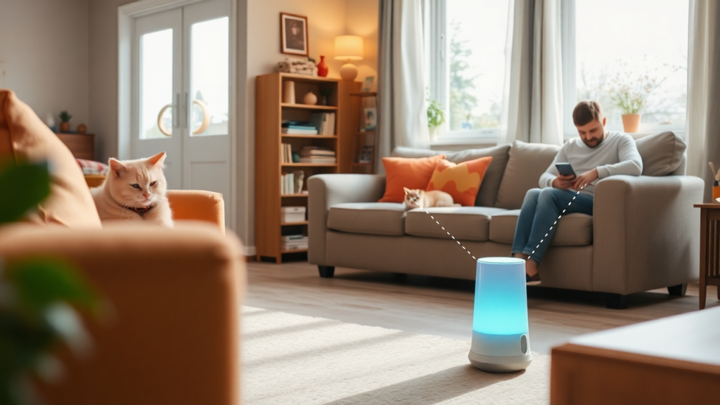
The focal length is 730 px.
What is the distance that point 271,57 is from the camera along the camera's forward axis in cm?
571

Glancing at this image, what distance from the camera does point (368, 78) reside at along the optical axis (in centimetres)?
586

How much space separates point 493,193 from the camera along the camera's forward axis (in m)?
4.43

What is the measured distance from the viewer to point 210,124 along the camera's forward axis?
19.9ft

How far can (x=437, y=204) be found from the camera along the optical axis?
14.1ft

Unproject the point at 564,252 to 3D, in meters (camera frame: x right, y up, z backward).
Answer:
(0.99, -0.24, -3.51)

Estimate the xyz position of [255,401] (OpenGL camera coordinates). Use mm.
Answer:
(-271, -516, -1889)

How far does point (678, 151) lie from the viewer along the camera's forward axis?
369 cm

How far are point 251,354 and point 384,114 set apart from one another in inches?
132

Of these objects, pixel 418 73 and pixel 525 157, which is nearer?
pixel 525 157

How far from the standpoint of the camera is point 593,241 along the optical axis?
3418mm

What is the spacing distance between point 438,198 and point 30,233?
3671mm

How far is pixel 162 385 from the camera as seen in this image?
0.76m

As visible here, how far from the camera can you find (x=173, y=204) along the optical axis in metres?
2.33

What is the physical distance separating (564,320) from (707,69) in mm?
1849

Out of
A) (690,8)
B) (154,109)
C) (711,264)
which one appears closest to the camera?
(711,264)

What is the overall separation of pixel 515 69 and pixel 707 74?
1.20 m

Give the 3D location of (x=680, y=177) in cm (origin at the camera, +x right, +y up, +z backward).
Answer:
(160, 12, -363)

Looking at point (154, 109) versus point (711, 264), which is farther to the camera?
point (154, 109)

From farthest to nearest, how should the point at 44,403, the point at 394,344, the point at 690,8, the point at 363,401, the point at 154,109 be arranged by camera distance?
the point at 154,109 > the point at 690,8 > the point at 394,344 > the point at 363,401 > the point at 44,403

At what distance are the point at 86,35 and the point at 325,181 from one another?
4.15m

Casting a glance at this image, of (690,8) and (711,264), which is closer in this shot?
(711,264)

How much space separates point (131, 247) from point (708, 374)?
0.66 metres
